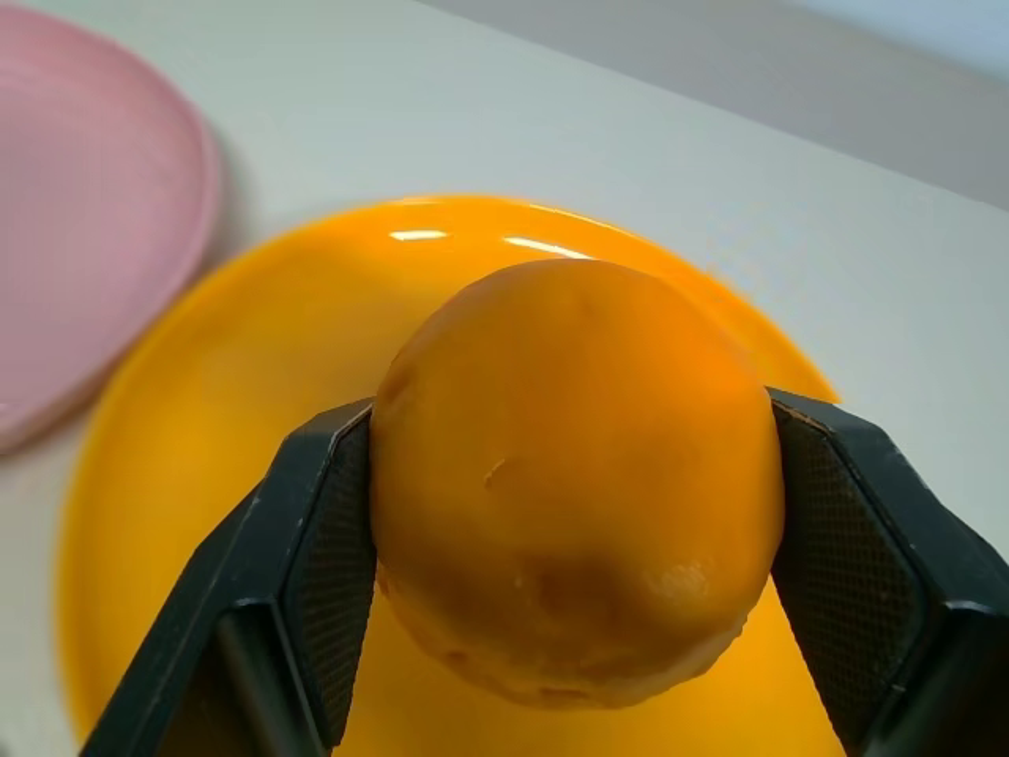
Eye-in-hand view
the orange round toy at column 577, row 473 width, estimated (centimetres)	5
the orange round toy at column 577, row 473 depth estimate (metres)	0.07
